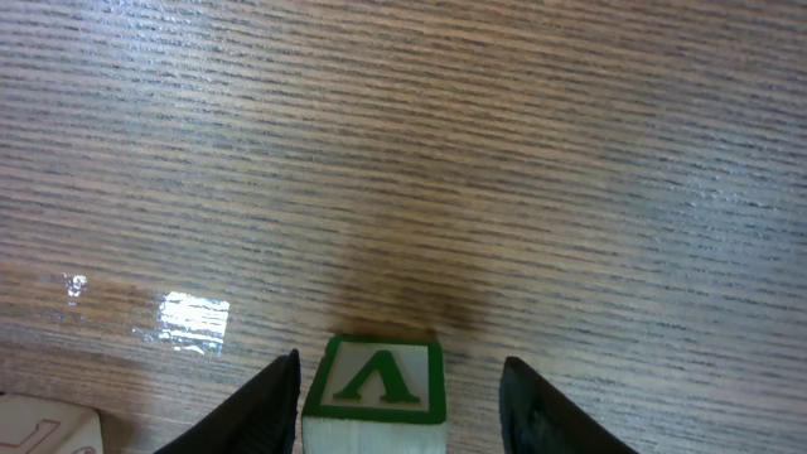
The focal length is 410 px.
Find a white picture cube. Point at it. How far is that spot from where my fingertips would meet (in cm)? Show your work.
Where the fingertips would meet: pixel (398, 376), depth ≈ 9.5 cm
White picture cube: pixel (373, 410), depth ≈ 8.3 cm
Forward = object depth − fingertip depth = 8.3 − 9.5 = -1.2 cm
Right of the fingertips ≈ -0.5 cm
Down from the fingertips ≈ 0.3 cm
Total distance = √(forward² + right² + down²) = √((-1.2)² + (-0.5)² + 0.3²) = 1.3 cm
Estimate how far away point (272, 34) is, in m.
0.088
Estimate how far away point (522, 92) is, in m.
0.089
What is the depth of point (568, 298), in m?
0.102
